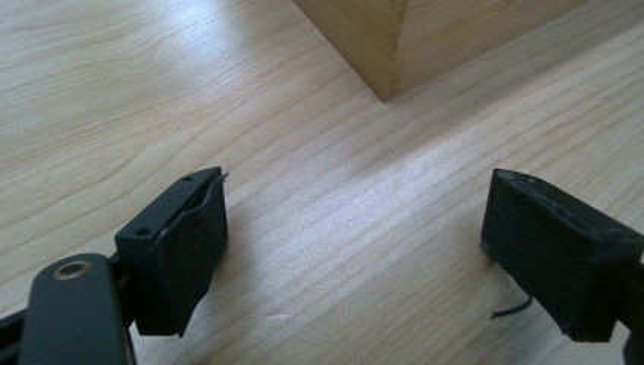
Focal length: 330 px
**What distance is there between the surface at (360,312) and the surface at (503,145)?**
about 3.0 inches

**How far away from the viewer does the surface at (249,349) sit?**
about 3.5 inches

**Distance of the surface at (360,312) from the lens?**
about 3.6 inches

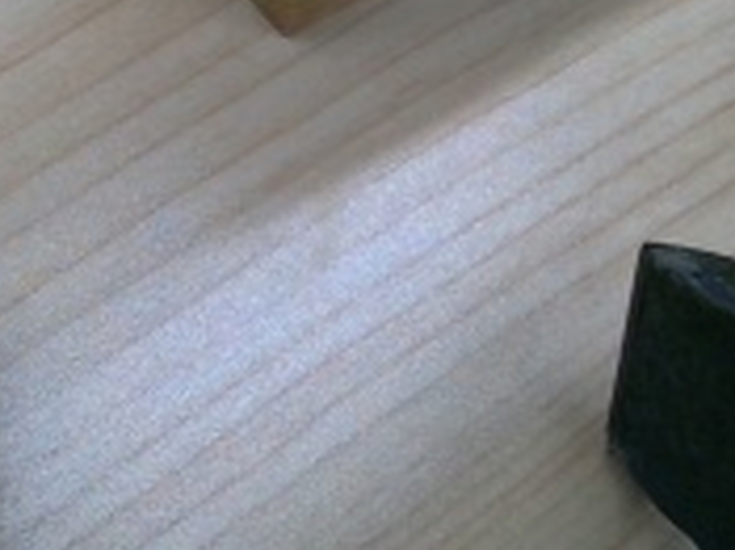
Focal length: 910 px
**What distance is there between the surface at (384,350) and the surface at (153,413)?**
about 1.1 inches

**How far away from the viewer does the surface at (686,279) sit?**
about 3.4 inches

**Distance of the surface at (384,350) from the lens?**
about 4.3 inches

